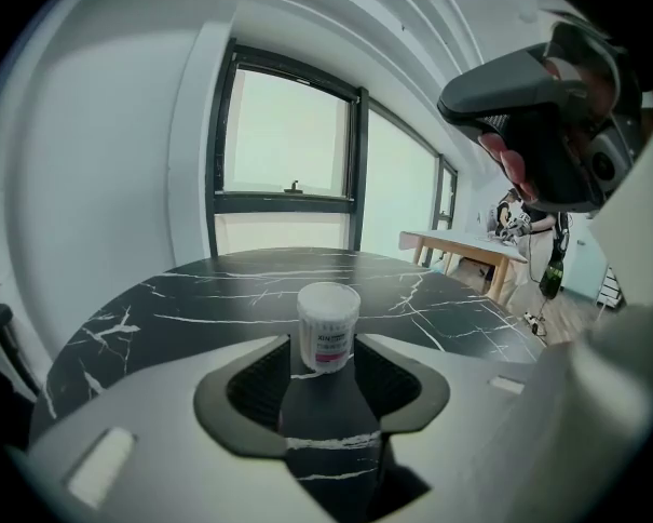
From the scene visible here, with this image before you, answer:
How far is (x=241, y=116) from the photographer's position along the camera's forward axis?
23.31 inches

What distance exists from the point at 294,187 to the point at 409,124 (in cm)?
145.2

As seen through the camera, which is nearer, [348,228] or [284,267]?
[284,267]

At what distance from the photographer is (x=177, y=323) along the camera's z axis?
17.4 cm

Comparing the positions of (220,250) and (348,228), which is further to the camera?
(348,228)

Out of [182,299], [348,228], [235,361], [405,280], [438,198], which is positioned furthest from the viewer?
[438,198]

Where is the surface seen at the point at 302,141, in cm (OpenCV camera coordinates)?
(-13.8, -71.9, 82.6)

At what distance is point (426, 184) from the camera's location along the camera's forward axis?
1.777 meters

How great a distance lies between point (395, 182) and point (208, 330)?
168.0 cm

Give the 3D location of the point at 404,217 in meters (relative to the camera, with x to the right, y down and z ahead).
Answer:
(0.836, -0.466, 1.619)

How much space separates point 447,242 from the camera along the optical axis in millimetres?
878

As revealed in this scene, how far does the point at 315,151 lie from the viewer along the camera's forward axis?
0.896m

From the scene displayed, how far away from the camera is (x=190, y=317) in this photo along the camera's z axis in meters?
0.193

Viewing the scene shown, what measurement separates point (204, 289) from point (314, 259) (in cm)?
30.2

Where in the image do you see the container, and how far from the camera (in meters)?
(328, 327), 0.122 meters

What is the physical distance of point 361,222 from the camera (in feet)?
3.722

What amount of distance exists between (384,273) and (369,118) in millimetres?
1332

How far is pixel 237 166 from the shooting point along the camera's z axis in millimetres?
689
